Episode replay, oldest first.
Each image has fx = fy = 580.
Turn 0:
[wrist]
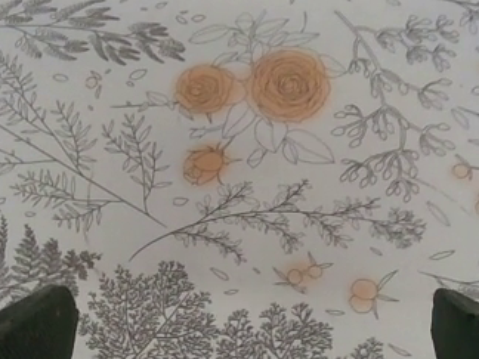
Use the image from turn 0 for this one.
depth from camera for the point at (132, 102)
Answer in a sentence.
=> Its depth is about 29.0 cm.
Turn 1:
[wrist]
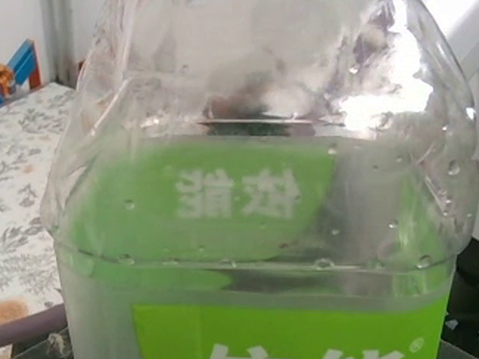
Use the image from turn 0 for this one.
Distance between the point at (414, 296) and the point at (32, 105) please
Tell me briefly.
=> roughly 20.6 cm
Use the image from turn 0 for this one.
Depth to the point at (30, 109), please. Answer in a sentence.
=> It's about 29.4 cm away.
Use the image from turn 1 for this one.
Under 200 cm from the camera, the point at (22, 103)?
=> yes
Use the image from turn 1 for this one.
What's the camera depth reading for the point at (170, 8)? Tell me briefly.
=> Roughly 7.5 cm from the viewpoint.
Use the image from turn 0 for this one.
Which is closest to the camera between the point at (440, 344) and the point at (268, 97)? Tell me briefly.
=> Should be the point at (440, 344).
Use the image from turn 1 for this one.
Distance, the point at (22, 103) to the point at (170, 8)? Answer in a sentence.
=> It comes to 95.3 cm.
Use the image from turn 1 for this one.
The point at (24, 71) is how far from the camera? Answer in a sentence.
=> That's 103.0 cm.
